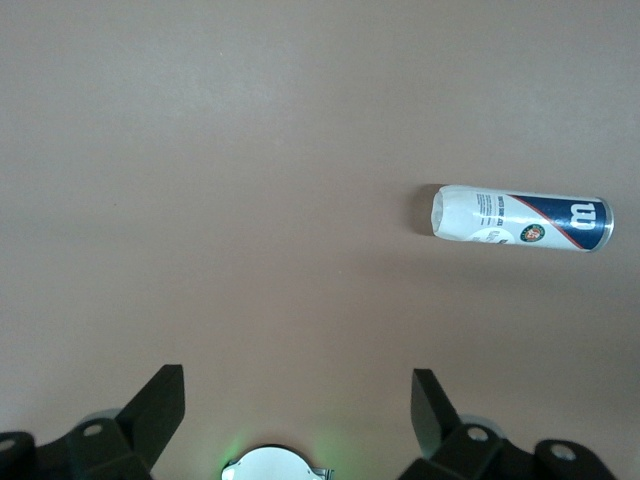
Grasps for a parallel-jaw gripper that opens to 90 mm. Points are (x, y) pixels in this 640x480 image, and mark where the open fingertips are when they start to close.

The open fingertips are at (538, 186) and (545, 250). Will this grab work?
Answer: Yes

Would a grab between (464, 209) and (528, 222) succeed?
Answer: No

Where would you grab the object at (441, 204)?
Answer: [[509, 248], [522, 184]]

